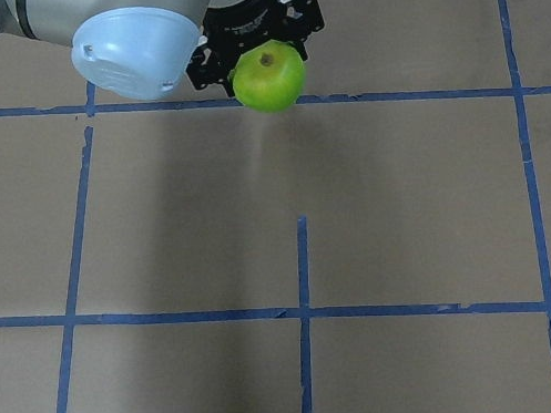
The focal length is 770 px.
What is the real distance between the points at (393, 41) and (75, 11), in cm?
47.9
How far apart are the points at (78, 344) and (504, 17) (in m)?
0.60
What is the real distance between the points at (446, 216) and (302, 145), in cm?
17.4
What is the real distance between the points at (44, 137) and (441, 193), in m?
0.45
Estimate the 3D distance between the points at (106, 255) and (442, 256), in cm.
35.4
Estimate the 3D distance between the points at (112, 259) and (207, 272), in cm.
10.5
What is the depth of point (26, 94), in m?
0.91
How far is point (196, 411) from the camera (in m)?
0.75
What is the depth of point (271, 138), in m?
0.86
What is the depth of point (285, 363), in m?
0.77
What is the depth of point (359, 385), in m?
0.75
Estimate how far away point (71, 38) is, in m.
0.53
